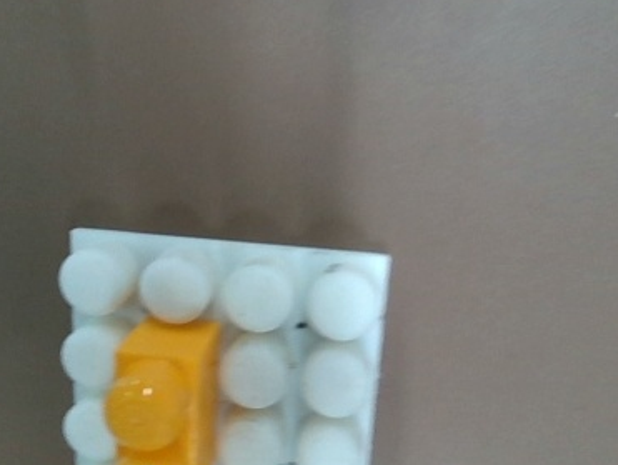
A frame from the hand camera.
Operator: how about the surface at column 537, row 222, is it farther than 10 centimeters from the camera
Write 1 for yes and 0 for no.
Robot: 1
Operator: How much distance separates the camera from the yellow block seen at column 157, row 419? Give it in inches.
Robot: Its depth is about 8.1 inches.
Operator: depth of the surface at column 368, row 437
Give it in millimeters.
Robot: The surface at column 368, row 437 sits about 264 millimeters away.
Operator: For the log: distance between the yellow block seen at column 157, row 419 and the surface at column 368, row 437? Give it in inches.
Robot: Somewhere around 3.8 inches.
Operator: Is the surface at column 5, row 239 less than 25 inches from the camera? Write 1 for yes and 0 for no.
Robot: 1
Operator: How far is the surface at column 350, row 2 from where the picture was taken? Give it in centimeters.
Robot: The depth is 23.7 centimeters.
